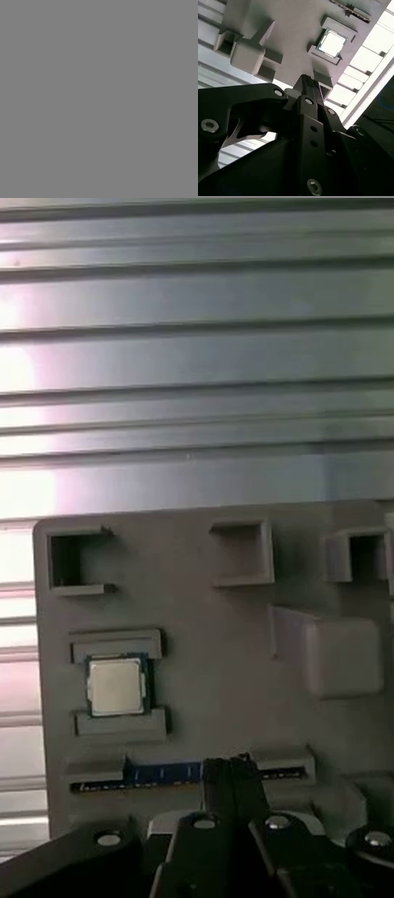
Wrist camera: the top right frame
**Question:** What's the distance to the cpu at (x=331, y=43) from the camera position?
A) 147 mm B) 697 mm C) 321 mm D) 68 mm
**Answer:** C) 321 mm

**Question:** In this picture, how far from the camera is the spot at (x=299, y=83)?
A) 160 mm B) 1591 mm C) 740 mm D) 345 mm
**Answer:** A) 160 mm

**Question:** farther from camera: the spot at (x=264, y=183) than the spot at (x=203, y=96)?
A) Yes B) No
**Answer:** B) No

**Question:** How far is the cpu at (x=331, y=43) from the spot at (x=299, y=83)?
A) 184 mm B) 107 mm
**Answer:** A) 184 mm

